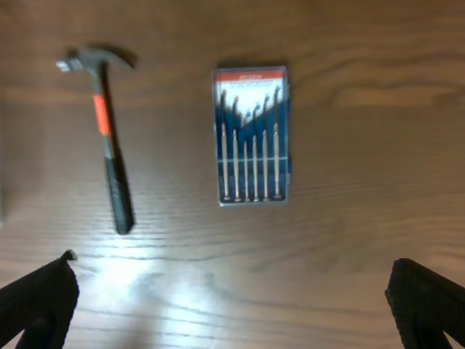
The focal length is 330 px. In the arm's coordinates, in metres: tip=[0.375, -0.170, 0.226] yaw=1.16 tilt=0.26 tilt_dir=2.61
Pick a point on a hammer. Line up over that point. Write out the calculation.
Hammer: pixel (88, 60)
Where the gripper would land: (223, 161)
Error right in the picture ≈ -0.125 m
Error up in the picture ≈ 0.095 m
Picture right, in the arm's axes = (cos(yaw), sin(yaw)) = (cos(1.16), sin(1.16)) = (0.399, 0.917)
Picture up, in the arm's axes = (-sin(yaw), cos(yaw)) = (-0.917, 0.399)
Move = error right × picture right + error up × picture up = -0.125 × (0.399, 0.917) + 0.095 × (-0.917, 0.399) = (-0.137, -0.077) m
Goal = tip + move = (0.375, -0.170) + (-0.137, -0.077) = (0.238, -0.247) m
Distance to move = √((-0.137)² + (-0.077)²) = 0.157 m
Lined up before the move (within 0.02 m)? 0.157 ≥ 0.02, so no
